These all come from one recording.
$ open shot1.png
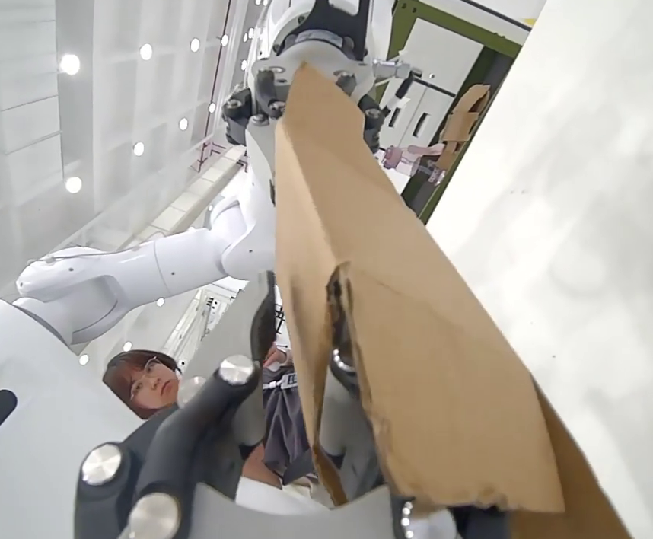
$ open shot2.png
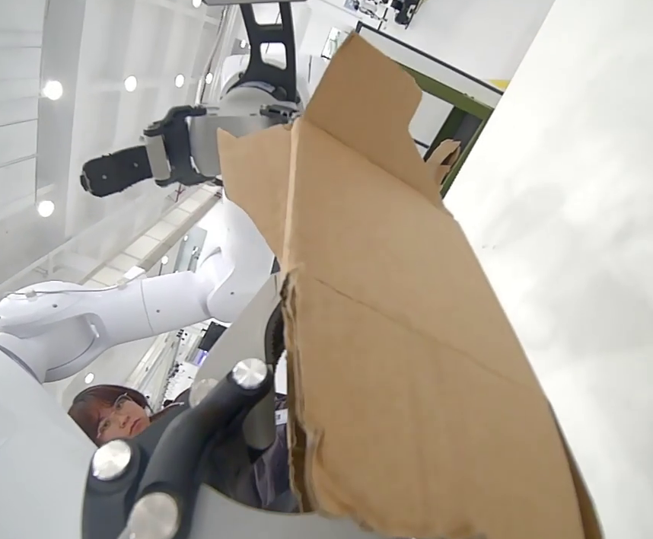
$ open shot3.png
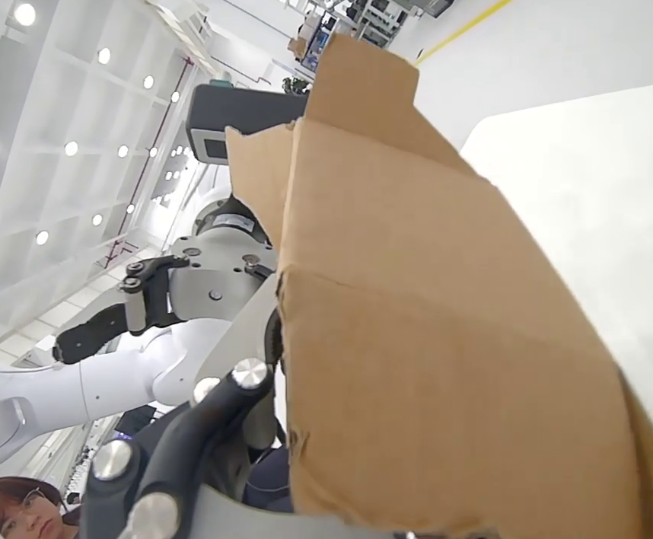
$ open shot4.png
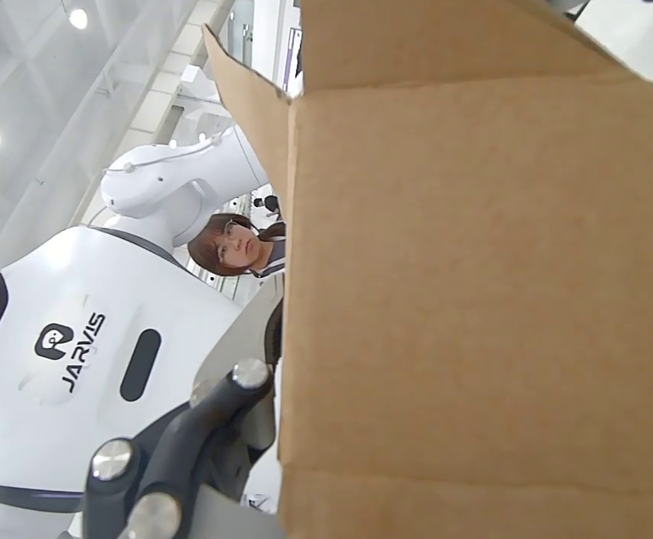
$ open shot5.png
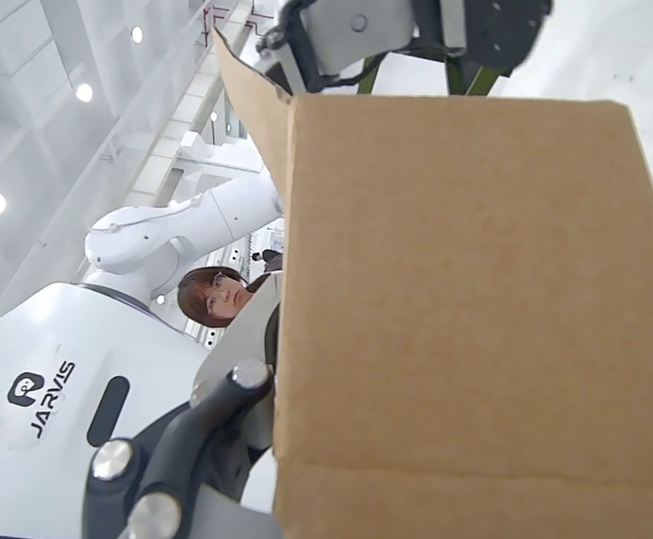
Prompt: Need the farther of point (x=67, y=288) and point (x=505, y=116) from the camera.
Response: Point (x=67, y=288)

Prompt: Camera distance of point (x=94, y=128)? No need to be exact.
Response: 182 inches

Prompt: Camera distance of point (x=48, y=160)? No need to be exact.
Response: 161 inches

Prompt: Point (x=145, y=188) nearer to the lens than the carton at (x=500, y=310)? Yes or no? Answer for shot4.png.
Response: No

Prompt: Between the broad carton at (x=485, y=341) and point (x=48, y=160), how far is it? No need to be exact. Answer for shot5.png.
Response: 213 inches

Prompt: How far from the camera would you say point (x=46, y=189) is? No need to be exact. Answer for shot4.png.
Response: 156 inches

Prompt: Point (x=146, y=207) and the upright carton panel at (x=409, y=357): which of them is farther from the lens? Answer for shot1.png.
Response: Point (x=146, y=207)

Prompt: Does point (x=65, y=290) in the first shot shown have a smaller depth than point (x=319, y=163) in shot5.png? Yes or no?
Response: No

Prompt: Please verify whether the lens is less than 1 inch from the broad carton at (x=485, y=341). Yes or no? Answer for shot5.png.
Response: No

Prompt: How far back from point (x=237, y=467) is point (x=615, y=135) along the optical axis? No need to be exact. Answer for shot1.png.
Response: 9 inches

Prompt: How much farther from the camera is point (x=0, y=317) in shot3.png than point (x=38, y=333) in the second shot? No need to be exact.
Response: 168 inches

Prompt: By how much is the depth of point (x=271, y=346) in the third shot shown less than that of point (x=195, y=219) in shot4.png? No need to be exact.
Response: 17 inches

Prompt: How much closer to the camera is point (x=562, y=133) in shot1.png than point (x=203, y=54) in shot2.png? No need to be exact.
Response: 226 inches

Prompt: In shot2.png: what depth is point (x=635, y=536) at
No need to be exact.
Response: 8 inches

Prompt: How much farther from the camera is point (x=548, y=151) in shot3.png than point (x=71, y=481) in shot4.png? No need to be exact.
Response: 6 inches

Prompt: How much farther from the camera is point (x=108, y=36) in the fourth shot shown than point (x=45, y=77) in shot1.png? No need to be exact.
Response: 24 inches

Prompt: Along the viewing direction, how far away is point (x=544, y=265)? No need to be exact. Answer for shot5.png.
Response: 3 inches

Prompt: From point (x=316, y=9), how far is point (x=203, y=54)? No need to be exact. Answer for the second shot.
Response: 84 inches

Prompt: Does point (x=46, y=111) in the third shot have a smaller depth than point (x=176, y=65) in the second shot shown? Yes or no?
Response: Yes

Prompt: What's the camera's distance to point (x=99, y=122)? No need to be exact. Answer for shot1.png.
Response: 180 inches

